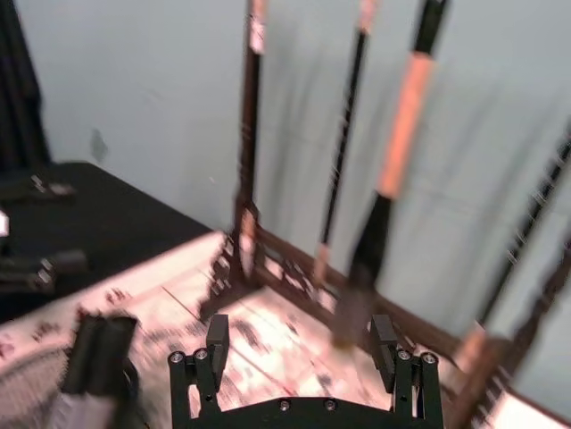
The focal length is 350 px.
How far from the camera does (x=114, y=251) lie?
52.3cm

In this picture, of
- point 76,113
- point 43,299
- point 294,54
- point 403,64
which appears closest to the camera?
point 403,64

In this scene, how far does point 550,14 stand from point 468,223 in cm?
17.1

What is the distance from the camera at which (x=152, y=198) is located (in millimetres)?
662

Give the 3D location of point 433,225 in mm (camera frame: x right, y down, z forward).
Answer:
(149, 11, 348)

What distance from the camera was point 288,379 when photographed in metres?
0.362

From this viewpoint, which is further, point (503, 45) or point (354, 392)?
point (354, 392)

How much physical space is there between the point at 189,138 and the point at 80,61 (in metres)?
0.395

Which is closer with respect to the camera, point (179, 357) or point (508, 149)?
point (179, 357)

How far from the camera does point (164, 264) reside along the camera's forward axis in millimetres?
500

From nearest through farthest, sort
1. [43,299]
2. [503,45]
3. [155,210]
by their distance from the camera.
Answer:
[503,45] < [43,299] < [155,210]

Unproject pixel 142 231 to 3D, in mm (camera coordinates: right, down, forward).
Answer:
(-231, 28, 573)

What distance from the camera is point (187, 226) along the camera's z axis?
0.590m

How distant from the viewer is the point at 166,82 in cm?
56.9

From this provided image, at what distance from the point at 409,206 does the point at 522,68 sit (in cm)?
14.9

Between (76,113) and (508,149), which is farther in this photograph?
(76,113)

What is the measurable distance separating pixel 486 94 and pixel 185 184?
476 millimetres

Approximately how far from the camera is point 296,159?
17.27 inches

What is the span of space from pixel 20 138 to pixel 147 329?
0.741 meters

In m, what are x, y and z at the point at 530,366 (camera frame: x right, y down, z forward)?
(0.244, 0.150, 0.344)

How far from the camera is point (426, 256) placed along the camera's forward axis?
1.184 ft

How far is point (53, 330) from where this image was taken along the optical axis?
1.326ft

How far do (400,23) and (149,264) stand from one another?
1.397 ft
